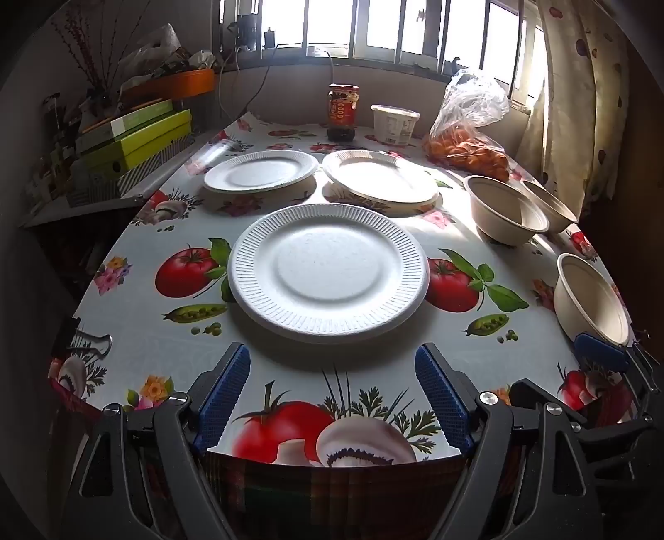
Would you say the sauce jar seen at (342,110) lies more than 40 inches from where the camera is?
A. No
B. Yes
A.
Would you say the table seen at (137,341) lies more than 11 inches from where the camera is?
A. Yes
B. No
B.
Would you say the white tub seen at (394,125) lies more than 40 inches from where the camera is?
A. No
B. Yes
A.
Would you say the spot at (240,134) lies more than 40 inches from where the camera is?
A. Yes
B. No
B.
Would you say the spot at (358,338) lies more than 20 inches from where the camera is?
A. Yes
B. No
B.
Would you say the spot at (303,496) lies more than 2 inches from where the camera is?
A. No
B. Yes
B.
